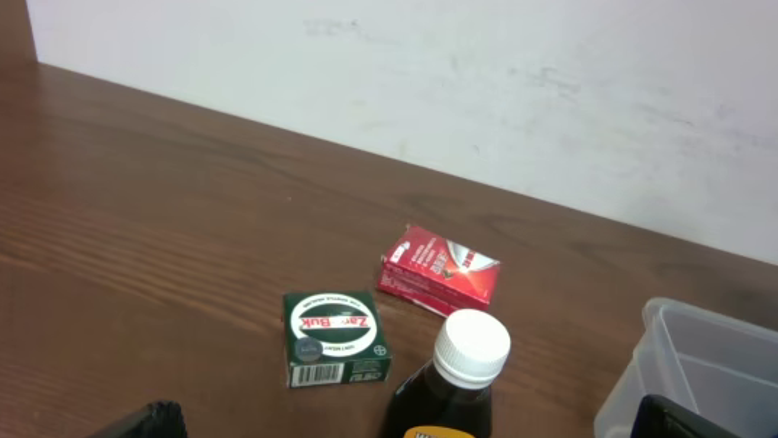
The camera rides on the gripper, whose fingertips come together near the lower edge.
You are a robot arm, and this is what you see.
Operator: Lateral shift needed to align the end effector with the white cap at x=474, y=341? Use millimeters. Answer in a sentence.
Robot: The lateral move that lines the hand up with the white cap at x=474, y=341 is 32 mm right.
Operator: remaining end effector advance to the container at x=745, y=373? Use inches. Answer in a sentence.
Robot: The forward offset of the container at x=745, y=373 from the gripper's fingertips along the tool axis is 7.0 in.
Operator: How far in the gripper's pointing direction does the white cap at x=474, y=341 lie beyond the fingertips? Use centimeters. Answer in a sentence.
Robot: Along where the gripper points, the separation between its tips and the white cap at x=474, y=341 is 8.9 cm.
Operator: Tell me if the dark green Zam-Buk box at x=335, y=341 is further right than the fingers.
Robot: Nope
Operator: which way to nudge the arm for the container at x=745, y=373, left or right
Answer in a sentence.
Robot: To center on the container at x=745, y=373, the arm must translate right.
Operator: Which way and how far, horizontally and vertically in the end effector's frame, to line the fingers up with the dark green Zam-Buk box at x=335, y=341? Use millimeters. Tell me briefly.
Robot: Move 39 mm left and 104 mm down.
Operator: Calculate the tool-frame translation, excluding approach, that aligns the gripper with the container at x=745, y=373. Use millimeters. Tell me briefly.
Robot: Go 235 mm right and 138 mm down.
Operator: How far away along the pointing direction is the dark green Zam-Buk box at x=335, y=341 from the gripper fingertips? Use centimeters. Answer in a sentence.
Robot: Only counting the approach direction, the dark green Zam-Buk box at x=335, y=341 is forward of the fingertip plane by 16.9 cm.
